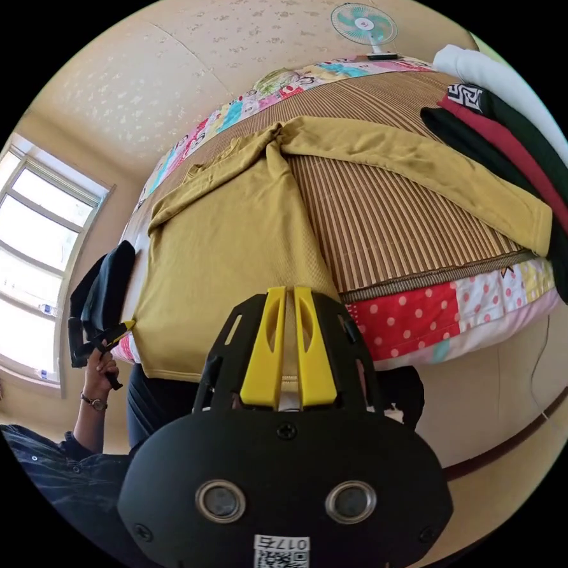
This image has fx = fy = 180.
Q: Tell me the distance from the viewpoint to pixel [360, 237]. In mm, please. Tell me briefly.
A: From where the picture was taken, pixel [360, 237] is about 203 millimetres away.
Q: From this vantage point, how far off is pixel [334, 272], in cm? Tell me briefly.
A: Along the camera's viewing axis, pixel [334, 272] is 20.2 centimetres out.
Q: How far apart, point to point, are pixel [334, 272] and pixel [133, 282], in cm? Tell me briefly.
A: The vector from pixel [334, 272] to pixel [133, 282] has a length of 71.8 centimetres.
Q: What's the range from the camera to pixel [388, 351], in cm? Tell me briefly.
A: The z-distance from the camera to pixel [388, 351] is 16.2 centimetres.
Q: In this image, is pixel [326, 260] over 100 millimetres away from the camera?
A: yep
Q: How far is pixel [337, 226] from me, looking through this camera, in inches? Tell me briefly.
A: Seen from the camera, pixel [337, 226] lies at a depth of 8.8 inches.
